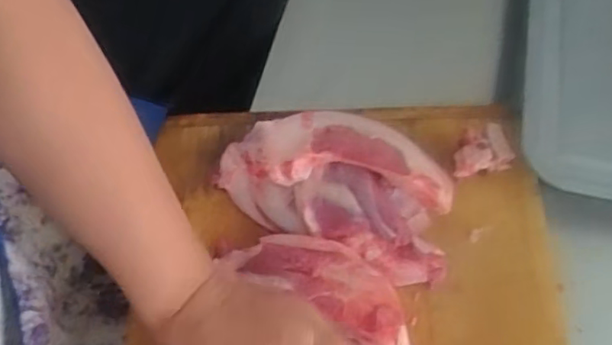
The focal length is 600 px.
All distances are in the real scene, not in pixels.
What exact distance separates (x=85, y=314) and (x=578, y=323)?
0.396m

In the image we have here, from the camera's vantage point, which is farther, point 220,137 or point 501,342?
point 220,137

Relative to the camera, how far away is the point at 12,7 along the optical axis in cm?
30.4

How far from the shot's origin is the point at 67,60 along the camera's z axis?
12.54 inches

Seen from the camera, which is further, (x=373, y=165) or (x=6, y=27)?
(x=373, y=165)

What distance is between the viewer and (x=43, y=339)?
386 millimetres

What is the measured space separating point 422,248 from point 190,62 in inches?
12.85

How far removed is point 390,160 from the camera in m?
0.462

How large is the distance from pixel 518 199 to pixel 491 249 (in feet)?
0.160

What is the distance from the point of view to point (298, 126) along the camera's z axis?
1.575 ft

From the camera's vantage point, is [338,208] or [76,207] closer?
[76,207]

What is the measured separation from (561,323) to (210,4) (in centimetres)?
41.7

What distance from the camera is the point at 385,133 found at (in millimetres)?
490

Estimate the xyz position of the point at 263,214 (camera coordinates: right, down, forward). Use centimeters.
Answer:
(-3.3, 3.3, 47.5)

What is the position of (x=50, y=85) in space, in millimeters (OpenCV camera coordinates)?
(-134, -46, 316)

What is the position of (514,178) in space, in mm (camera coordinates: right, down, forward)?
(171, 5, 493)

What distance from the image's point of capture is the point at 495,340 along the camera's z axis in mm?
451

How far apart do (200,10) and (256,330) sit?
35.8 centimetres

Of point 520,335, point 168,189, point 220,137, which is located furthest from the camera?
point 220,137

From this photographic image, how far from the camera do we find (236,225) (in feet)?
1.557

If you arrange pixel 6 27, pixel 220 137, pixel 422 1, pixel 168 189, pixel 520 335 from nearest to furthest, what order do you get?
pixel 6 27 → pixel 168 189 → pixel 520 335 → pixel 220 137 → pixel 422 1

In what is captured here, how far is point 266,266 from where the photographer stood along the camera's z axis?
44.5cm

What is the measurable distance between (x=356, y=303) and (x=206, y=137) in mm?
185
